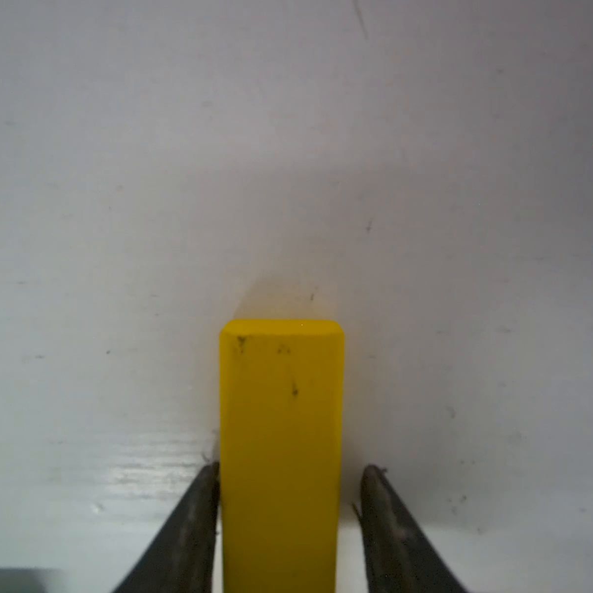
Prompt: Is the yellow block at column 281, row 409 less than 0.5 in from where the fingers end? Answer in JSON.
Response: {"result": false}

